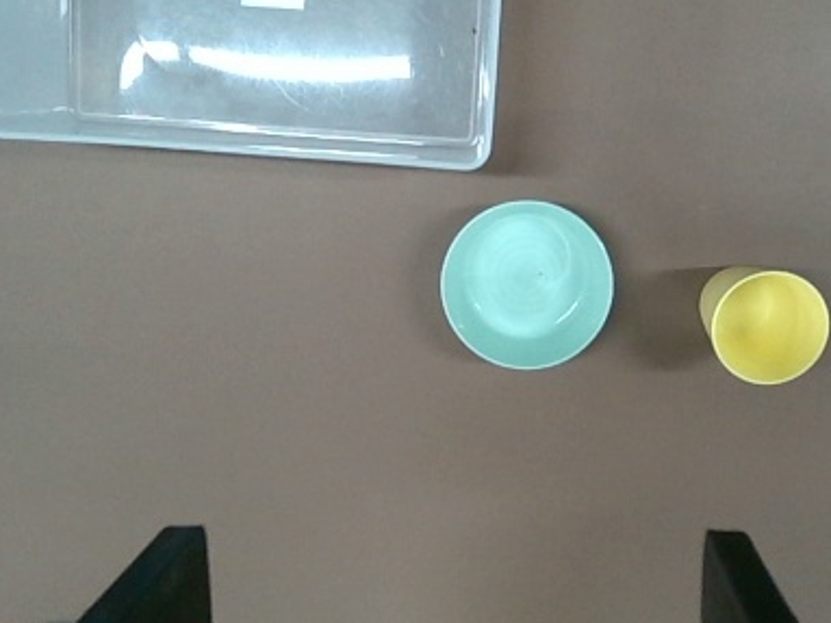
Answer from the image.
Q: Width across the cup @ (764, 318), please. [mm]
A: 79
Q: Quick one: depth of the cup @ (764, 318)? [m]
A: 0.575
